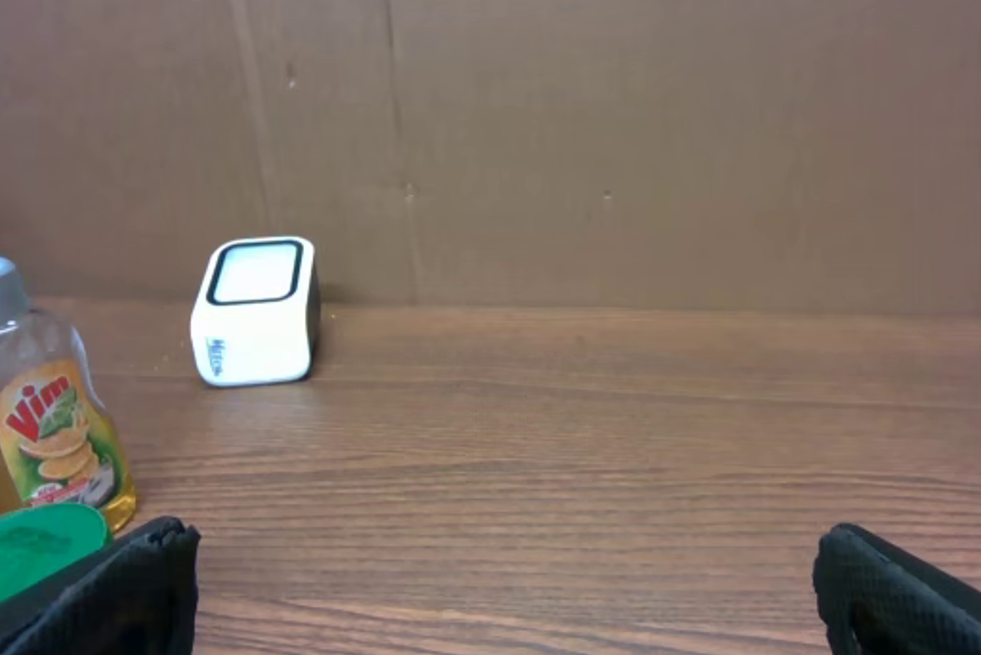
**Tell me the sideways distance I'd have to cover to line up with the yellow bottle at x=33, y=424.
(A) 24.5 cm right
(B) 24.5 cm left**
B

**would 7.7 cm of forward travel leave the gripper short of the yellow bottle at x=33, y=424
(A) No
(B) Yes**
B

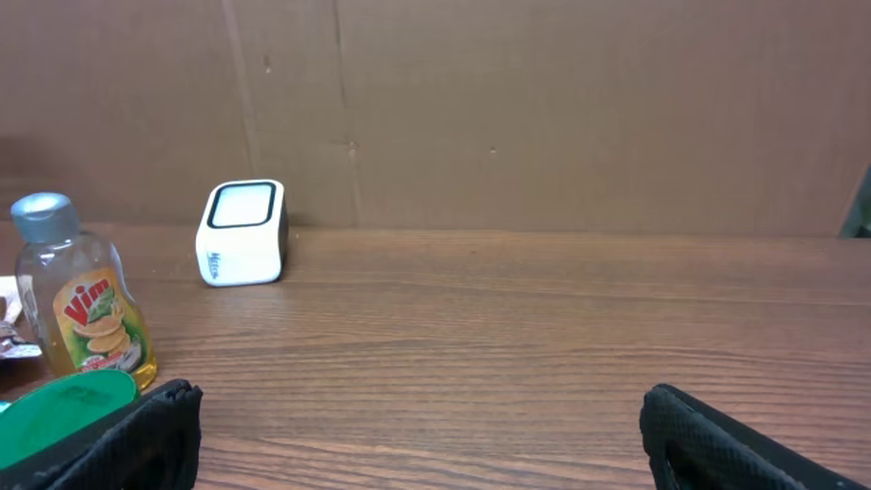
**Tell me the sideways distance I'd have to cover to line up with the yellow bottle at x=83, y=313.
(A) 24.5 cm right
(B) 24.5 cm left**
B

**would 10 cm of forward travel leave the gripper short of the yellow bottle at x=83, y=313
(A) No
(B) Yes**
B

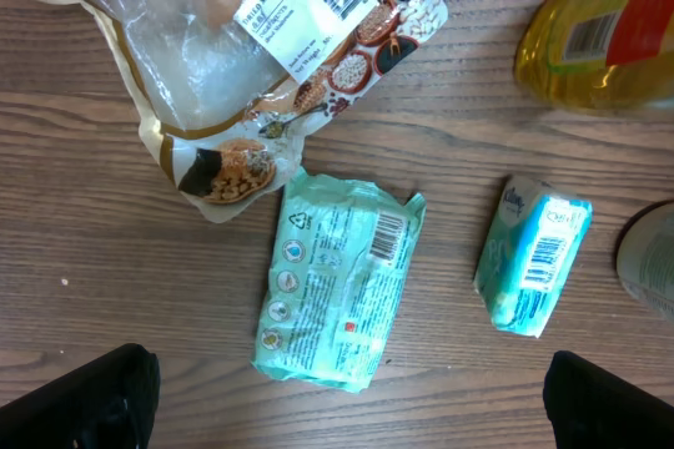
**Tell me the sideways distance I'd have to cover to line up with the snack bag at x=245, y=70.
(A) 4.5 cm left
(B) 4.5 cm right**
A

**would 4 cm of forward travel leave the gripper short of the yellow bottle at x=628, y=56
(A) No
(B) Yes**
B

